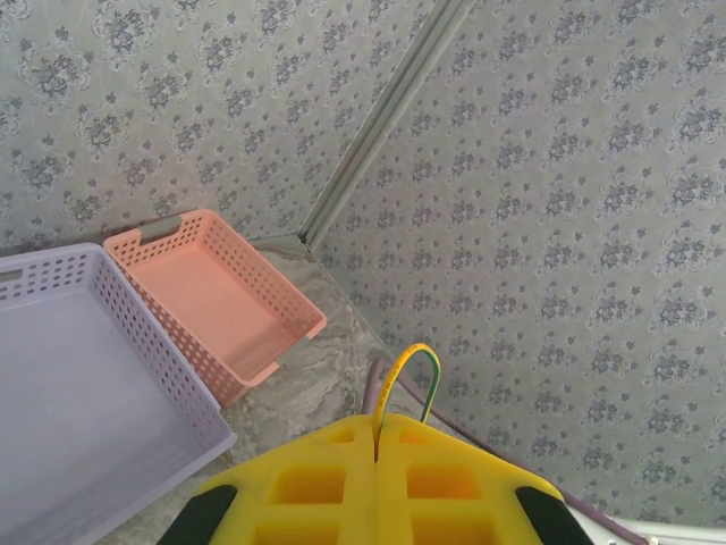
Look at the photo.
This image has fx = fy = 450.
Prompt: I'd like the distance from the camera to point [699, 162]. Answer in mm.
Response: about 595 millimeters

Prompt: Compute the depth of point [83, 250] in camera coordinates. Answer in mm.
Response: about 591 millimeters

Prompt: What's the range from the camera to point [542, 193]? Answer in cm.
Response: about 72.8 centimeters

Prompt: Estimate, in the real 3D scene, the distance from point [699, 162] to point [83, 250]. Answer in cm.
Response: about 83.8 centimeters

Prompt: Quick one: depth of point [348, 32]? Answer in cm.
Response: about 67.7 centimeters

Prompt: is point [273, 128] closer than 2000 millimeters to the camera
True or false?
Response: true

